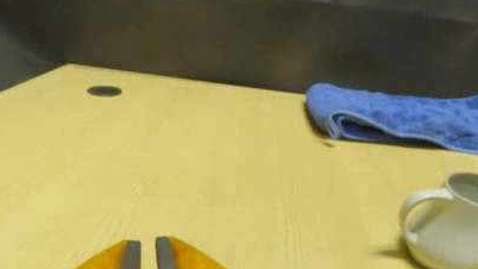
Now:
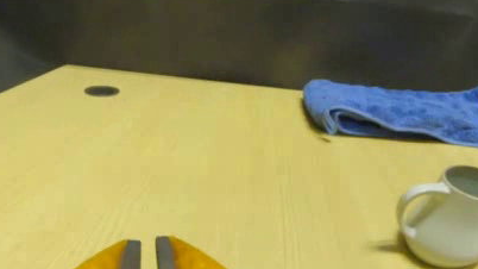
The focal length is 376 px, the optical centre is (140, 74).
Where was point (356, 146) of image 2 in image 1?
[358, 151]
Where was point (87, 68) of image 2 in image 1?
[90, 68]
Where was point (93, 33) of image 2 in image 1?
[96, 33]
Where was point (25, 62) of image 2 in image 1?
[28, 61]
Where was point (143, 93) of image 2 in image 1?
[146, 94]
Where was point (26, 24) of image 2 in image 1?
[30, 23]
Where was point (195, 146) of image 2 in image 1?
[198, 148]
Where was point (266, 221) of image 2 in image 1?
[269, 225]
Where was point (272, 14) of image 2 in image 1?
[277, 18]
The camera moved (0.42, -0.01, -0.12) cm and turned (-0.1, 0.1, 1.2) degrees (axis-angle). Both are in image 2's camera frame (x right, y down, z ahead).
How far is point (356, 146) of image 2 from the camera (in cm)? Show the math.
In image 1: (358, 151)
Lens distortion: too large to triangulate
Depth ≈ 43.4 cm
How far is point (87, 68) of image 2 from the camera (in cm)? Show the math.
In image 1: (90, 68)
Lens distortion: small
With the camera's turn undone = (90, 68) rotated by (0.1, -0.1, -1.2) degrees = (89, 68)
Shift in x = 89 − 87 = 2 px, too small to triangulate
Depth ≈ 79.1 cm
